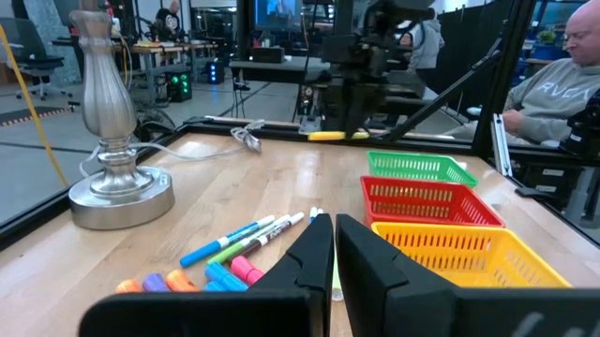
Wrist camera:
(1) Estimate how far from the lens the surface at (147, 84) is. Use a full sentence.
Solution: The estimated depth of the surface at (147, 84) from the camera is 14.3 feet.
(2) Please estimate how far the surface at (57, 134) lies from the surface at (393, 148). Use a full sentence.
Solution: The surface at (57, 134) and the surface at (393, 148) sit about 12.7 feet from each other.
(3) farther from camera: the surface at (539, 141) or the surface at (57, 134)? Use a full sentence.
Solution: Depth comparison of the surface at (539, 141) and the surface at (57, 134): the farther is the surface at (57, 134).
(4) What's the range from the camera to the surface at (157, 155)? Use a full sentence.
Solution: The camera is separated from the surface at (157, 155) by 2.0 feet.
